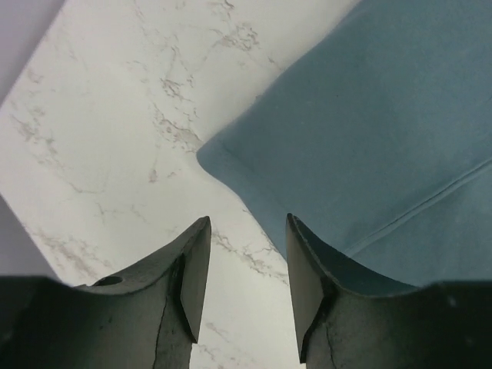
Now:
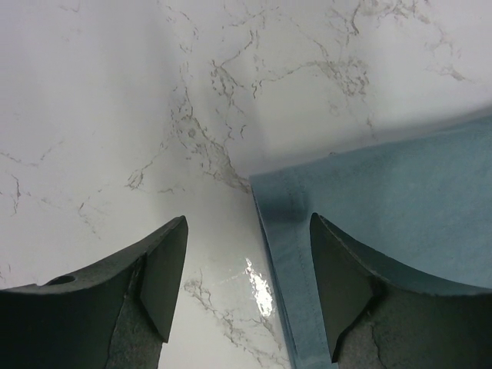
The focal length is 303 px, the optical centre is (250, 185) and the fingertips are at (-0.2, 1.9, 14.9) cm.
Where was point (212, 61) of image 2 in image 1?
[160, 79]
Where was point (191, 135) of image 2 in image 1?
[169, 131]
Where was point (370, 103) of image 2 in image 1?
[264, 47]
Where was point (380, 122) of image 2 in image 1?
[279, 55]
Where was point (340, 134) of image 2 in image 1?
[256, 79]
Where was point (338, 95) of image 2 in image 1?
[241, 54]
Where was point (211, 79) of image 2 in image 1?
[164, 90]
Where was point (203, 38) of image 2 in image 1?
[150, 68]
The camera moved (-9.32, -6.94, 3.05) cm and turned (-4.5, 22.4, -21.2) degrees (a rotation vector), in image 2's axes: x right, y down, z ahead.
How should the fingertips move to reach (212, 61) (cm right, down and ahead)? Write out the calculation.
Same point in image 1: (160, 79)
Lens distortion: small
With the camera's turn undone = (160, 79) rotated by (4.5, -22.4, 21.2) degrees = (68, -30)
Shift in x = 68 - 212 = -144 px
Pixels from centre = 68 - 250 = -182 px
Depth = (focal length × move right - pixels from centre × move ahead) / shift = (303 × (-9.32) - (-182) × 3.05) / (-144) = (-2823.96 - (-555.1)) / (-144) = -2268.86 / (-144) = 15.8 cm
Right of the camera = (x - centre x) × depth / focal length = (212 - 250) × 15.8 / 303 = -2.0 cm
Down from the camera = (y - centre y) × depth / focal length = (61 - 185) × 15.8 / 303 = -6.5 cm
Offset = (right, down, depth) - fingertips = (-2.0, -6.5, 15.8) - (-0.2, 1.9, 14.9) = (-1.8, -8.4, 0.9) cm
Is that point where the fingertips would close? no
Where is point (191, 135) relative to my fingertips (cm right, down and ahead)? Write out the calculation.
Same point in image 1: (169, 131)
Lens distortion: small
With the camera's turn undone = (169, 131) rotated by (4.5, -22.4, 21.2) degrees = (57, 36)
Shift in x = 57 - 191 = -134 px
Pixels from centre = 57 - 250 = -193 px
Depth = (focal length × move right - pixels from centre × move ahead) / shift = (303 × (-9.32) - (-193) × 3.05) / (-134) = (-2823.96 - (-588.65)) / (-134) = -2235.31 / (-134) = 16.7 cm
Right of the camera = (x - centre x) × depth / focal length = (191 - 250) × 16.7 / 303 = -3.3 cm
Down from the camera = (y - centre y) × depth / focal length = (135 - 185) × 16.7 / 303 = -2.8 cm
Offset = (right, down, depth) - fingertips = (-3.3, -2.8, 16.7) - (-0.2, 1.9, 14.9) = (-3.1, -4.7, 1.8) cm
Is that point where the fingertips would close? no
